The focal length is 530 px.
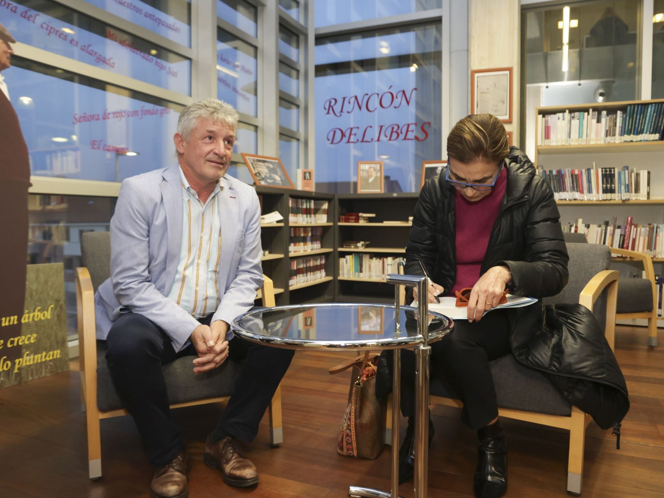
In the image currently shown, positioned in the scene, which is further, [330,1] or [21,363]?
[330,1]

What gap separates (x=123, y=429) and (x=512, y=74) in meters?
4.34

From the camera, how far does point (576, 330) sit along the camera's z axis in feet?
5.67

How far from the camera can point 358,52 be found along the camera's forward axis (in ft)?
19.2

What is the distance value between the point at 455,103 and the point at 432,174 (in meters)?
0.86

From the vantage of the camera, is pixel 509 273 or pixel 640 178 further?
pixel 640 178

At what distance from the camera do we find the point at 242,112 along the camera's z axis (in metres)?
5.00

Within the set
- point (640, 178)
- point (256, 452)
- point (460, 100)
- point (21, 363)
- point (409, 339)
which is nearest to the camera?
point (409, 339)

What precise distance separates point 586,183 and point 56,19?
13.5 feet

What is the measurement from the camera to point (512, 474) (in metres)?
1.85

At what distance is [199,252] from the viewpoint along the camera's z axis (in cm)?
196

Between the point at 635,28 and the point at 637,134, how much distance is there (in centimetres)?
117

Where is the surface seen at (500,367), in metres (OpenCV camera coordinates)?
(0.56, 0.39, 1.77)

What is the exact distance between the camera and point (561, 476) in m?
1.84

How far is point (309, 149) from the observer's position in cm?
594

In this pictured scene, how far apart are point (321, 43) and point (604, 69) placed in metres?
2.91

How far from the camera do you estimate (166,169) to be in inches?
79.1

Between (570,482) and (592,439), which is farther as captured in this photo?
(592,439)

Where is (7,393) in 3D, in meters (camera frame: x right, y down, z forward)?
(-1.63, 0.73, 2.60)

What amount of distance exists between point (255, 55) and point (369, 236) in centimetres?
216

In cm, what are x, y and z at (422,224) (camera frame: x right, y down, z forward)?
(36, -9, 208)

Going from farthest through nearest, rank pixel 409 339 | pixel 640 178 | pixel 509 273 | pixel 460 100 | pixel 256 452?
pixel 460 100
pixel 640 178
pixel 256 452
pixel 509 273
pixel 409 339

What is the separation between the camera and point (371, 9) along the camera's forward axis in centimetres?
571
